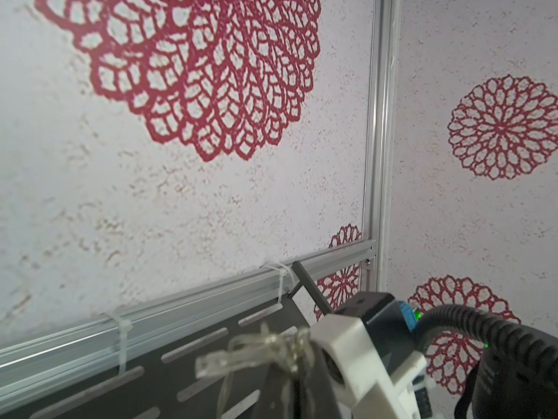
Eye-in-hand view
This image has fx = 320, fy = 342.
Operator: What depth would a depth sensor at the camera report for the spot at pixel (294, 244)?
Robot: roughly 46.4 cm
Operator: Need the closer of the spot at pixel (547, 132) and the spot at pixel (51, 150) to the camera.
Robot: the spot at pixel (51, 150)
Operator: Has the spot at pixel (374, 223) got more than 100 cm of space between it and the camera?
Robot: no
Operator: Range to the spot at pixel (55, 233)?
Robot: roughly 24.5 cm
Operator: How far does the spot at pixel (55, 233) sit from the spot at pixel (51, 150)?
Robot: roughly 5.7 cm
